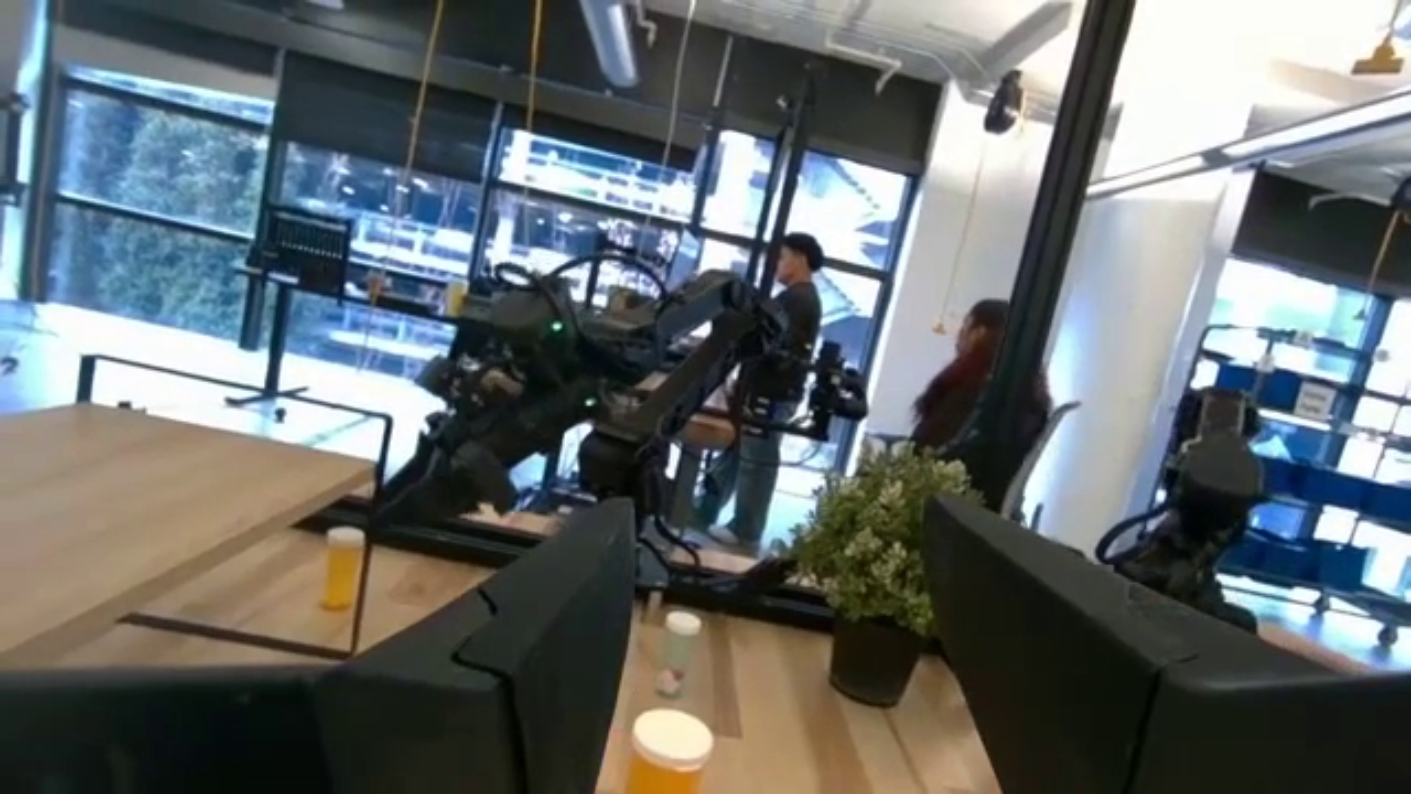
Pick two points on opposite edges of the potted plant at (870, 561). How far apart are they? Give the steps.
Actual span ≈ 20.9 cm
Edge pixels: (831, 670), (910, 450)
Apparent span = sqrt((910 - 831)^2 + (670 - 450)^2) = 234 px
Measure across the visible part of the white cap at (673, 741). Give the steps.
Actual span ≈ 4.4 cm
Edge pixels: (633, 741), (713, 741)
Apparent span = 713 - 633 = 80 px
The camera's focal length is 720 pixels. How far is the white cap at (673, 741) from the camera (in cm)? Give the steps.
Depth = focal length * actual span / apparent span = 720 * 4.4 / 80 = 39.6 cm
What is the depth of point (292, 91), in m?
3.774
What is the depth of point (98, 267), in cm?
384.3
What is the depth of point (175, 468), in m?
0.393
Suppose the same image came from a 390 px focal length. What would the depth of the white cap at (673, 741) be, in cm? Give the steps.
Depth = focal length * actual span / apparent span = 390 * 4.4 / 80 = 21.5 cm
